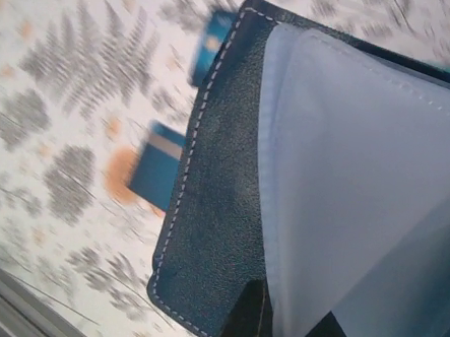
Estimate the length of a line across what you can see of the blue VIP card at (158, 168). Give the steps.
Physical size: about 5.4 cm
Opposite edges: (146, 200), (173, 130)
Size in the image = sqrt((173 - 146)^2 + (200 - 130)^2) = 75 px
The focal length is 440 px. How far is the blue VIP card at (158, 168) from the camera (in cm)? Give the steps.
Distance = focal length * physical size / size in the image = 440 * 5.4 / 75 = 31.7 cm
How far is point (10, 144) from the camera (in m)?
0.387
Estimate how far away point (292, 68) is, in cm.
10.6
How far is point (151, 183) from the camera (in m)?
0.314
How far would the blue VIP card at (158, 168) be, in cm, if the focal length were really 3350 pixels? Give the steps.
Distance = focal length * physical size / size in the image = 3350 * 5.4 / 75 = 241.2 cm
